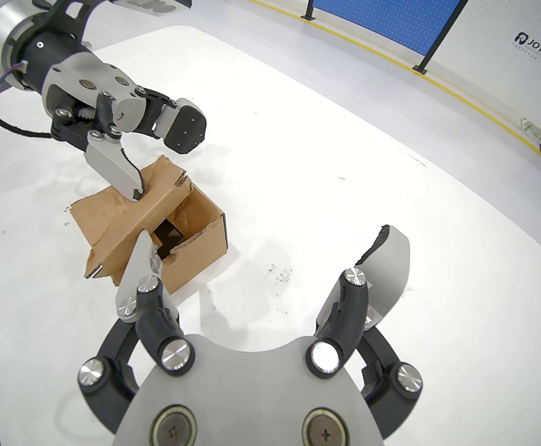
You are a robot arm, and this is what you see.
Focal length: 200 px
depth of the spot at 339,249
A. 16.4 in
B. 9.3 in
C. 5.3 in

B. 9.3 in

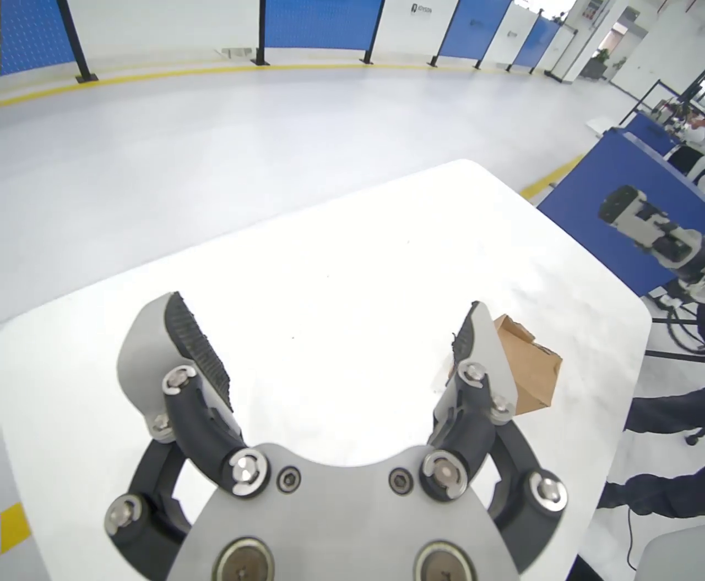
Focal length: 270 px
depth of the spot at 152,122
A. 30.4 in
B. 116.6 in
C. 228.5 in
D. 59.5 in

D. 59.5 in

